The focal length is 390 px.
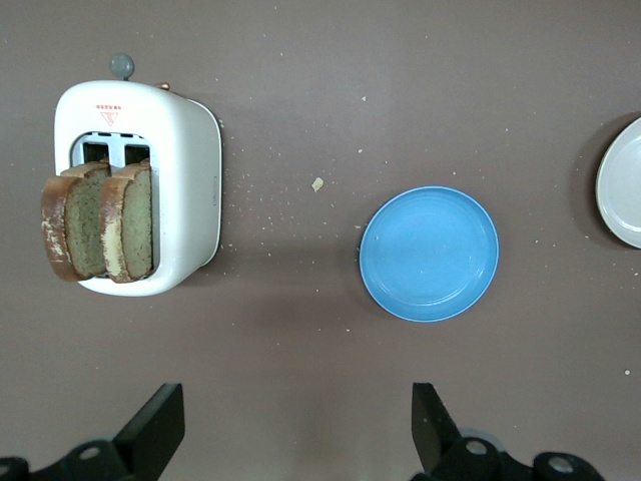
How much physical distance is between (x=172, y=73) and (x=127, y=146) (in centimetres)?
18.1

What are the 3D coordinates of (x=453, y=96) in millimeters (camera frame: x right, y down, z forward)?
(176, -202, 526)

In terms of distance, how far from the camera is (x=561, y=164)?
54.5 cm

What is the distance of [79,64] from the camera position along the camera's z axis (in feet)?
1.691

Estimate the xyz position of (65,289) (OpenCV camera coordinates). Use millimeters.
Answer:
(-388, 66, 579)

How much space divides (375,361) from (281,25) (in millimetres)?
500

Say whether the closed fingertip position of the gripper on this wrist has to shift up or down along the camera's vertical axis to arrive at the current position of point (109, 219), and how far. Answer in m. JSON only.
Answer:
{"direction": "up", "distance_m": 0.083}

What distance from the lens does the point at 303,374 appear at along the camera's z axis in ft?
2.007

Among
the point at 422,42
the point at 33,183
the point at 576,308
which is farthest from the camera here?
the point at 576,308

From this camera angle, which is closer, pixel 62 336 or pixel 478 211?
pixel 478 211

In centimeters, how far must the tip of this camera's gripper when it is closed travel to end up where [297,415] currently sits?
51.0

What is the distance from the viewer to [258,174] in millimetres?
547

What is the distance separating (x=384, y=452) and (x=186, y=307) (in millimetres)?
401

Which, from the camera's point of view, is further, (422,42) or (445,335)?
(445,335)

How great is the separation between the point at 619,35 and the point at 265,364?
675 mm

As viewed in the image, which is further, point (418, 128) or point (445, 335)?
point (445, 335)

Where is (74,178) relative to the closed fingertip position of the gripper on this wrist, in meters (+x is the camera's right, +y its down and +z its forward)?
(-0.209, -0.120, 0.174)

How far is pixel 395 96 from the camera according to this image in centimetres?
52.6

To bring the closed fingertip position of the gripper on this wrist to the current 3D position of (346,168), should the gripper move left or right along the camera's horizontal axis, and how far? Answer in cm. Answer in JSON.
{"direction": "right", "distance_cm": 4.1}

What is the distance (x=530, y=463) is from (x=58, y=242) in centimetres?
75.0

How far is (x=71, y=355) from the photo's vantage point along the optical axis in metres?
0.601

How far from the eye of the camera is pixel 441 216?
0.553 m

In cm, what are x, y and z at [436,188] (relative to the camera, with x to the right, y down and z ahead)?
(15.3, -7.6, 53.0)

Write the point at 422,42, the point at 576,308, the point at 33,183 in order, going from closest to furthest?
the point at 422,42 < the point at 33,183 < the point at 576,308

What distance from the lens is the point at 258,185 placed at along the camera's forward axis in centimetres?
55.0

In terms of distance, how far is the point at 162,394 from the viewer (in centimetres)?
13.8

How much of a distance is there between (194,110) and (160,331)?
33.8 cm
